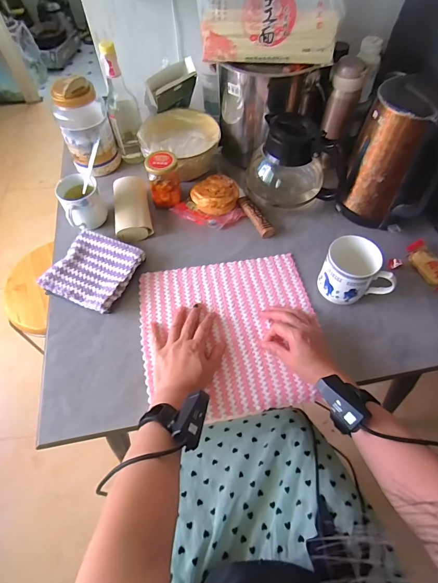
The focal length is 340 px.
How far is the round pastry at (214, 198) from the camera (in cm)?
72.4
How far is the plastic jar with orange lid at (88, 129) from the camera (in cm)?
73.4
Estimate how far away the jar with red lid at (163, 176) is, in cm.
70.8
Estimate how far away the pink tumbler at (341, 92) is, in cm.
68.0
